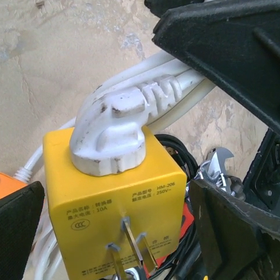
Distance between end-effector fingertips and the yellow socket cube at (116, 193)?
About 4.5 cm.

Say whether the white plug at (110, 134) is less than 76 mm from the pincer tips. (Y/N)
Y.

